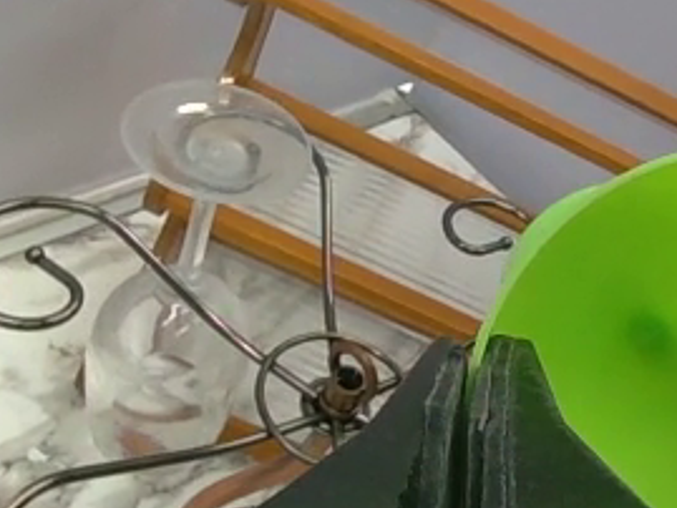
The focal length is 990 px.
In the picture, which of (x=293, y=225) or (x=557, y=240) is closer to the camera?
(x=557, y=240)

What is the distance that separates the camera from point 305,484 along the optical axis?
9.3 centimetres

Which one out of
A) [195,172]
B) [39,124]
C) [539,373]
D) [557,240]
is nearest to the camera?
[539,373]

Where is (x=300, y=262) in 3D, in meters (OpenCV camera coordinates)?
(-0.021, 0.005, 0.615)

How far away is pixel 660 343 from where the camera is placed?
184 millimetres

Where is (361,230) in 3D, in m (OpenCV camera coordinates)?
(0.018, -0.017, 0.714)

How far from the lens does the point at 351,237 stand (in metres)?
0.676

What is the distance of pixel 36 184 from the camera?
78.1 centimetres

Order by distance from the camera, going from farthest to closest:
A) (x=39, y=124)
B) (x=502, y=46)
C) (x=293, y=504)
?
(x=39, y=124) → (x=502, y=46) → (x=293, y=504)

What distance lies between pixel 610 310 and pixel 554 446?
90 millimetres

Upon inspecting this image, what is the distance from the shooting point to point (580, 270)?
17.6cm

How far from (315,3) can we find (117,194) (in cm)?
32.7

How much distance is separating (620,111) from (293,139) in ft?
0.973

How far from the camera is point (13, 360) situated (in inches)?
27.30

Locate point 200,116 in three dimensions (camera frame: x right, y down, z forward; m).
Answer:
(-0.051, -0.052, 0.388)

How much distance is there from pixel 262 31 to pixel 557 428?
589 mm

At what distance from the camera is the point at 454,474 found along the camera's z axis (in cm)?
9.4

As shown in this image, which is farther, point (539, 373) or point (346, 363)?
point (346, 363)

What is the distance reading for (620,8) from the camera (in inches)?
34.30

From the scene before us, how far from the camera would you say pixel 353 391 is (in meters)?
0.335

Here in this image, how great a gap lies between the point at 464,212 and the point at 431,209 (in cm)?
3.1

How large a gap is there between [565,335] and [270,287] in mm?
619

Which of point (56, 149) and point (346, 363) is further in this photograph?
point (56, 149)
